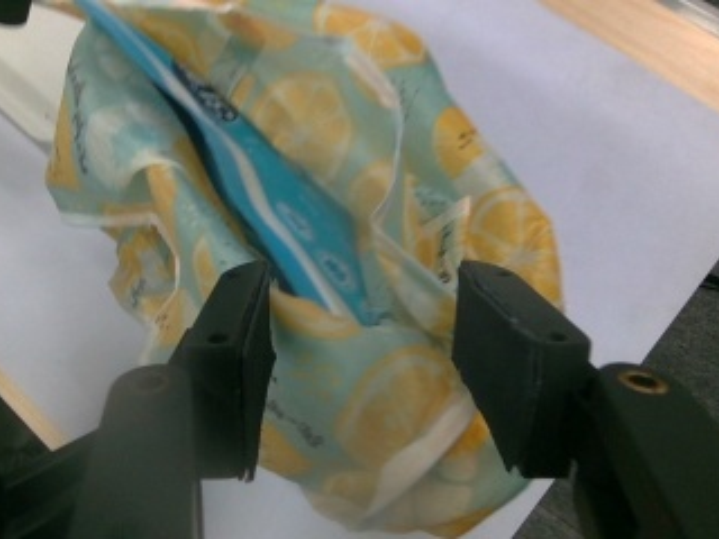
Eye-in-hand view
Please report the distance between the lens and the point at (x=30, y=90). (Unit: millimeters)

401mm.

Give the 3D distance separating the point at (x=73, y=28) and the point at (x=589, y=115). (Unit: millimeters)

439mm.

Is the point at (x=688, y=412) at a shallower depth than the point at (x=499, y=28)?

Yep.

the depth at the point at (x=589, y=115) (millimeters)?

384mm.

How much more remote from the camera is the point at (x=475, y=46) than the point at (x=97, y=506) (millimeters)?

349mm.

